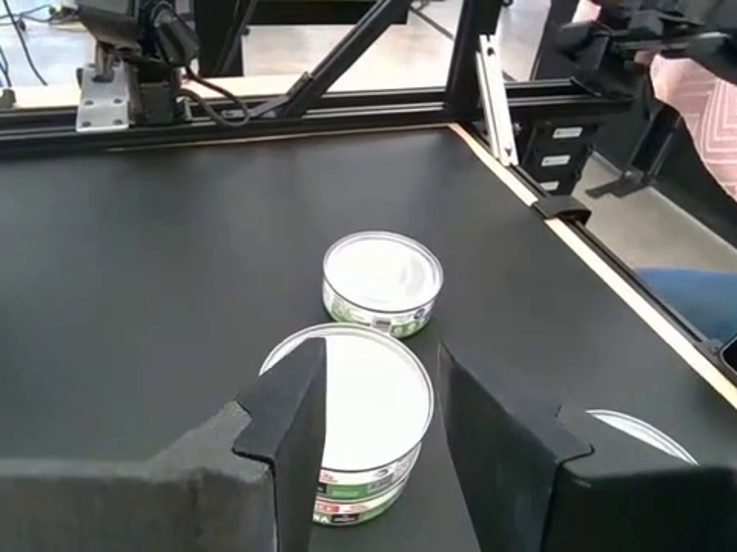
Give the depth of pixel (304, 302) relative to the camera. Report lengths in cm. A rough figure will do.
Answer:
Looks like 37 cm.
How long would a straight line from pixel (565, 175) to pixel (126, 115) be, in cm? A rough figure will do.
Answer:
approx 60 cm
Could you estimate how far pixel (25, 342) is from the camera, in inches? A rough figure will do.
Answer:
Around 12 in.
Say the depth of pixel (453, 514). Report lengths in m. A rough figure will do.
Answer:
About 0.27 m from the camera.
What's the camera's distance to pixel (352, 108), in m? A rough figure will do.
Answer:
Roughly 0.60 m.
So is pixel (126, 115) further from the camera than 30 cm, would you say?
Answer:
Yes.
